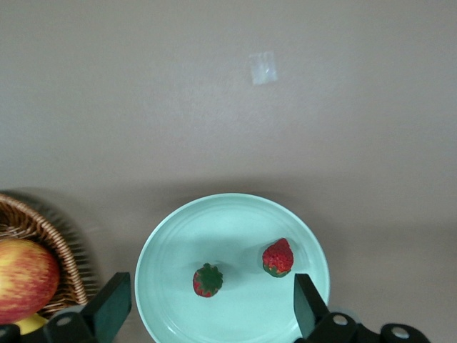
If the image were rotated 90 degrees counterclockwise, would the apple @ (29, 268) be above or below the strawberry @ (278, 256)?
Below.
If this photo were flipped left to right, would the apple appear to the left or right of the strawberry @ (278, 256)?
Right.
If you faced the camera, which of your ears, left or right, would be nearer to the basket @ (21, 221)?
Right.
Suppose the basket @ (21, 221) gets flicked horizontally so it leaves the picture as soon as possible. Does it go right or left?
Left.
